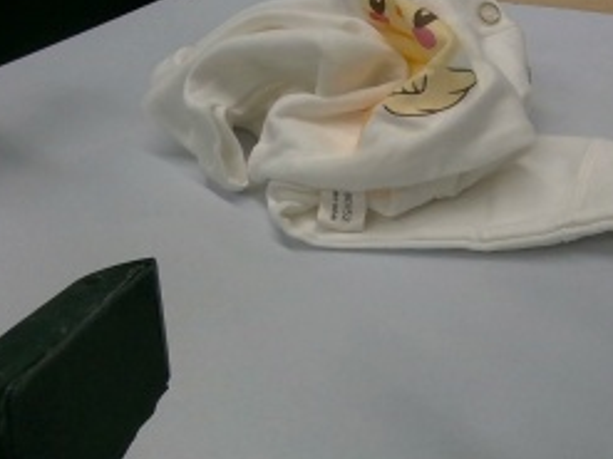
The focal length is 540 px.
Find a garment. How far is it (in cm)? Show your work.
Position in the image: (373, 80)
Edge pixels: (407, 245), (411, 0)
Span in the image = √((411 − 407)² + (245 − 0)²) = 245 px
Actual span ≈ 10.6 cm
Distance = focal length × actual span / span in the image = 540 × 10.6 / 245 = 23.4 cm
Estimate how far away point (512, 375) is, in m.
0.17
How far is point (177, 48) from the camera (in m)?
0.47
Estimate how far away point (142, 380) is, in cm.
8.2
